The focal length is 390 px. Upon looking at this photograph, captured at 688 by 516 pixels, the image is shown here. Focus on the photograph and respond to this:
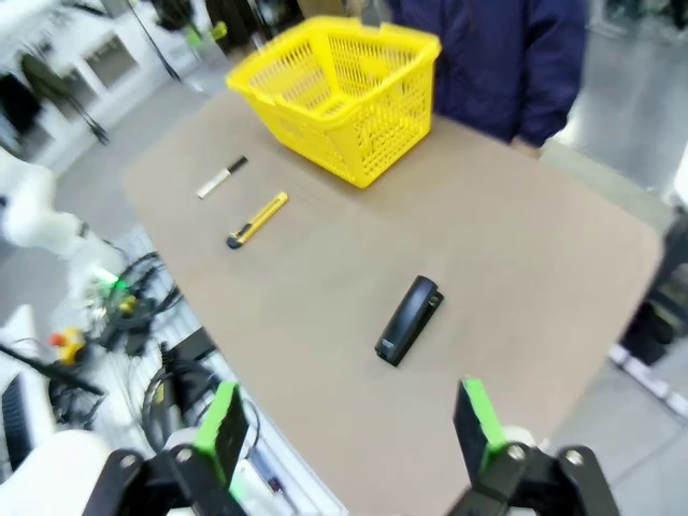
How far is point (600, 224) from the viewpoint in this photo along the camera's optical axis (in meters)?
0.510

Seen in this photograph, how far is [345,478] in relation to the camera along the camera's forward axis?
0.438 m

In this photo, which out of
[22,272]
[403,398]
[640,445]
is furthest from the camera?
[22,272]

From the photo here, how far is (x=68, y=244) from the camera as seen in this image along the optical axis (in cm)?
84.3

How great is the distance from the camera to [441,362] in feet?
1.590

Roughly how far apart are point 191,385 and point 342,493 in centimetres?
42.7

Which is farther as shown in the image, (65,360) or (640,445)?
(640,445)

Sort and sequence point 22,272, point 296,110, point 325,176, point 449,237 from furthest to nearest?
point 22,272 > point 325,176 > point 449,237 > point 296,110

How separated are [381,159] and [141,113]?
3953 mm

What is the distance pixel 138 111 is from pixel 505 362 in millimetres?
4443

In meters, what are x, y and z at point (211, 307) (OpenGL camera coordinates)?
(-0.228, -0.069, -0.641)

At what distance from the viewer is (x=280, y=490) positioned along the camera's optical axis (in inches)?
22.52

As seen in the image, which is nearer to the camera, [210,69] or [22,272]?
[22,272]

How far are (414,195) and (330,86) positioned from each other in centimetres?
38.1

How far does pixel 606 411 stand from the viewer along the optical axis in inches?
42.53

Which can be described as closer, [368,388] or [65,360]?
[368,388]

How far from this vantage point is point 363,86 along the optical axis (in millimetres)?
770

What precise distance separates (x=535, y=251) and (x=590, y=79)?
2316 millimetres

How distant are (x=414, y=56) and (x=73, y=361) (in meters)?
1.064

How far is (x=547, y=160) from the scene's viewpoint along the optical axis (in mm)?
1725

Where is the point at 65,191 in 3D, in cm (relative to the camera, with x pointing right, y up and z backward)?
(-291.0, 78.9, -327.6)

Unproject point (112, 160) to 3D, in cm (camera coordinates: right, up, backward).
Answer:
(-222.9, 102.7, -319.2)

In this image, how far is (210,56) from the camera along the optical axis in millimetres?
3647
